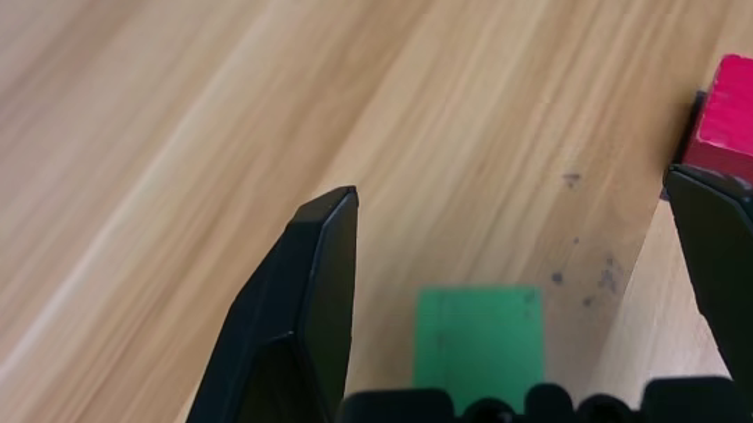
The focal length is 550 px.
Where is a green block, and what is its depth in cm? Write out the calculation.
Pixel: (476, 344)
Edge pixels: (414, 348), (543, 348)
Size in the image = 543 - 414 = 129 px
True size: about 4.1 cm
Distance from the camera = focal length * true size / size in the image = 550 * 4.1 / 129 = 17.5 cm
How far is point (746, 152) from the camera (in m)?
0.186
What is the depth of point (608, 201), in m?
0.229
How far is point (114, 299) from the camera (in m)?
0.247
